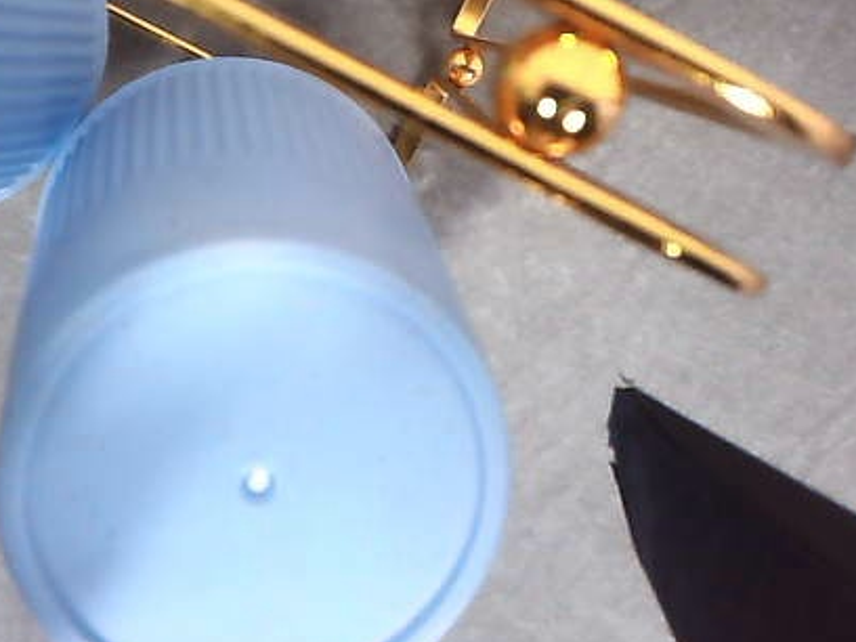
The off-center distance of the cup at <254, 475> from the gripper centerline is 0.5 centimeters to the left.
